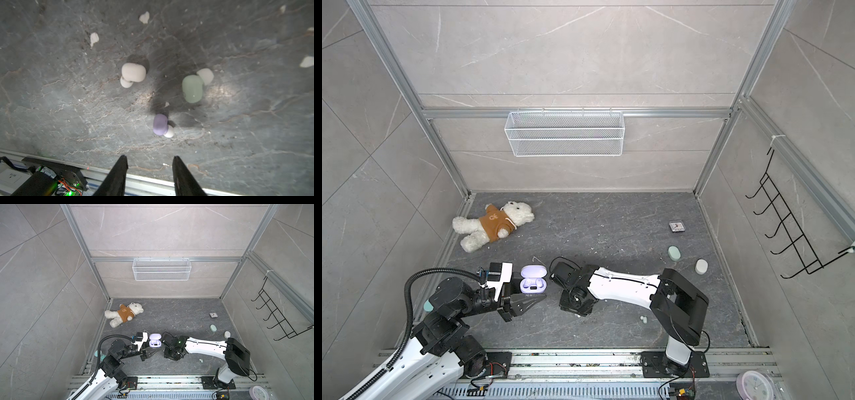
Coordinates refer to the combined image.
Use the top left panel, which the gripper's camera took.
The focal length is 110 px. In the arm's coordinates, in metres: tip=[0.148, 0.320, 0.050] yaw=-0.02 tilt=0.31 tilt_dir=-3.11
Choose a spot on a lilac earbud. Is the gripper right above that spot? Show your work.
Lilac earbud: pixel (160, 124)
Going straight down, the gripper lands at: (159, 128)
Error right in the image ~ 0.004 m
Error up in the image ~ 0.016 m
Image right, in the arm's axes = (cos(yaw), sin(yaw)) = (cos(-0.02), sin(-0.02)) = (1.000, -0.020)
Image up, in the arm's axes = (-sin(yaw), cos(yaw)) = (0.020, 1.000)
Move = error right * image right + error up * image up = 0.004 * (1.000, -0.020) + 0.016 * (0.020, 1.000) = (0.004, 0.016) m
New position = tip + move = (0.148, 0.320) + (0.004, 0.016) = (0.152, 0.336) m
Distance to move = sqrt(0.004**2 + 0.016**2) = 0.016 m
Lined up (within 0.02 m)? 0.016 < 0.02, so yes
